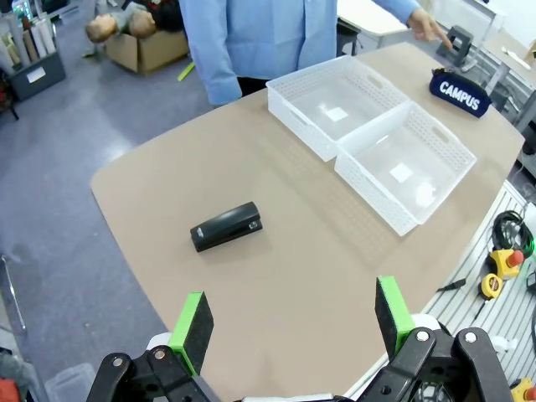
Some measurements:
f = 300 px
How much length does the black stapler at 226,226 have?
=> Probably 0.11 m.
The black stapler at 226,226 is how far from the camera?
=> I'd estimate 0.48 m.
